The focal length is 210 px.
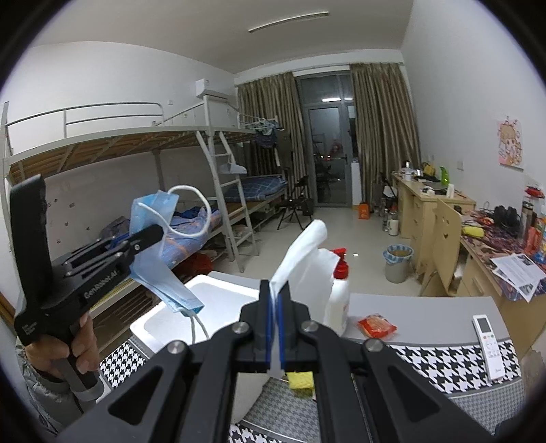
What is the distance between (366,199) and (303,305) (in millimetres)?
3816

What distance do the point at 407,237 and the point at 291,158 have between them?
2.478 m

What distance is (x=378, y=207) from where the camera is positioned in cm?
316.5

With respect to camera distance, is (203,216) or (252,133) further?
(252,133)

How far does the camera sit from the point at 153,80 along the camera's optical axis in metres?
1.990

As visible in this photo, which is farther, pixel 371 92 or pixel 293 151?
pixel 293 151

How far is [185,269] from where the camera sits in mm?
1927

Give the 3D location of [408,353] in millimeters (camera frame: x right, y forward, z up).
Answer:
(269, 297, -242)

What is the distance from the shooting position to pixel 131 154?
197.7 cm

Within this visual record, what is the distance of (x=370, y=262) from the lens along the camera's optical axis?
198.6 centimetres

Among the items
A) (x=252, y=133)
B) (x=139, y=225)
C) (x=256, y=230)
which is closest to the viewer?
(x=139, y=225)

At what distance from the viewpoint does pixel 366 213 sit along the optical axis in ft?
10.318

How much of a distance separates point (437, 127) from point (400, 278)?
2011mm

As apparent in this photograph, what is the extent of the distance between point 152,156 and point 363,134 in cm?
331.8

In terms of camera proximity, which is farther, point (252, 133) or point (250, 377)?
point (252, 133)

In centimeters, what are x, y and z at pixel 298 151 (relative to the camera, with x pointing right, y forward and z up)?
(45.7, 367.9, 149.0)

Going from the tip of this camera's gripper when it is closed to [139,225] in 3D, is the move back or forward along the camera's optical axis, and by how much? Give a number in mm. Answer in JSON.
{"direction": "forward", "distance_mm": 43}

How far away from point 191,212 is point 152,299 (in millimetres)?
1004

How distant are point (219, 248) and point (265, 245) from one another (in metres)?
0.597

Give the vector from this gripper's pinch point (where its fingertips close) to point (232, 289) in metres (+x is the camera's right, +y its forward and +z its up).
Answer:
(-0.069, 0.206, -0.059)

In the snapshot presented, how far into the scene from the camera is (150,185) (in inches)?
90.25

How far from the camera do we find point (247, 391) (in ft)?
0.791

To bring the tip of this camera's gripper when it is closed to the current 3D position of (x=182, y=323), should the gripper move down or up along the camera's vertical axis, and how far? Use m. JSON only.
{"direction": "down", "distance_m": 0.131}

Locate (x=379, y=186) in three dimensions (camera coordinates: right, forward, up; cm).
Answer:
(166.9, 294.9, 72.1)

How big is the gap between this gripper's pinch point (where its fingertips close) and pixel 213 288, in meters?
0.256

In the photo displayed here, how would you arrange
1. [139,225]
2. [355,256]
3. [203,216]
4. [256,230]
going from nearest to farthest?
[139,225] → [203,216] → [355,256] → [256,230]

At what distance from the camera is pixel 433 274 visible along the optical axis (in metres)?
1.111
